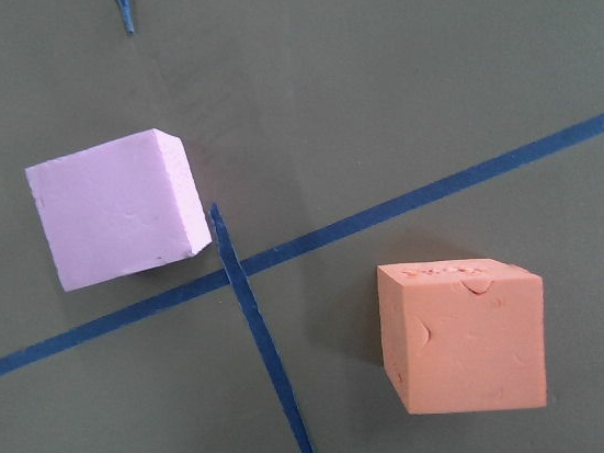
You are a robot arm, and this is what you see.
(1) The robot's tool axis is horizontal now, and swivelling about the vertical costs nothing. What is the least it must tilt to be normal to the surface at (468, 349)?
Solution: 87°
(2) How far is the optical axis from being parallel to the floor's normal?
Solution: 5°
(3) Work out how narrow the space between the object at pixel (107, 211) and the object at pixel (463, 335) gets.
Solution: 3.5 inches
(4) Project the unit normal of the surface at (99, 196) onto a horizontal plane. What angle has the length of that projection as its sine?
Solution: 1°
